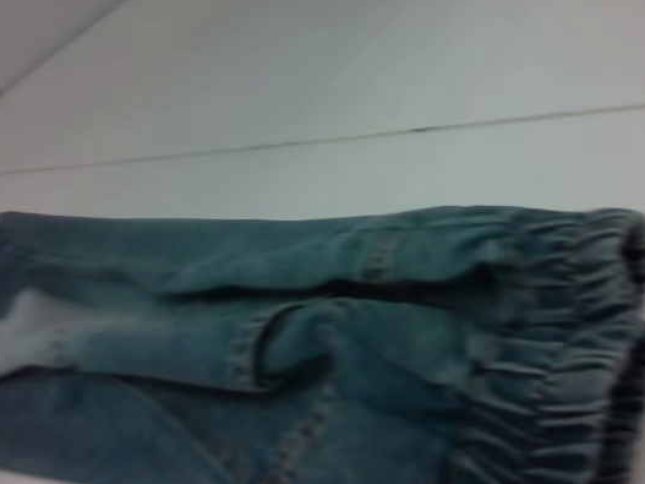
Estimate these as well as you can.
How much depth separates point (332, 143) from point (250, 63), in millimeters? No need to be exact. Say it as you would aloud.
two hundred ten millimetres
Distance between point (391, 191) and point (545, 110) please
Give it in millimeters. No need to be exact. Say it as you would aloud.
one hundred five millimetres
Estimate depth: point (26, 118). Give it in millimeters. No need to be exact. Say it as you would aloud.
eight hundred seventy-eight millimetres
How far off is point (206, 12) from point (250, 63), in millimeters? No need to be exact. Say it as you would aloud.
two hundred sixty-seven millimetres
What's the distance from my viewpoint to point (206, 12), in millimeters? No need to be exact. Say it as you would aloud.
nine hundred fifty-three millimetres
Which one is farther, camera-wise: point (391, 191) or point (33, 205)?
point (33, 205)
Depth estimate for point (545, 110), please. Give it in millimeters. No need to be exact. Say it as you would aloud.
four hundred forty-one millimetres
